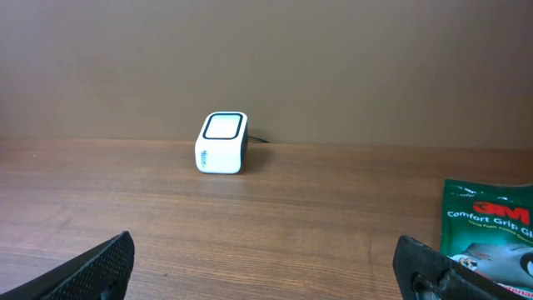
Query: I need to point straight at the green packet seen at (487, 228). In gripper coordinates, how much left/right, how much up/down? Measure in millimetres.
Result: right 278 millimetres / down 158 millimetres
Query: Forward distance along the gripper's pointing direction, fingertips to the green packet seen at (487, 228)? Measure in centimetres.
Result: 19.3 centimetres
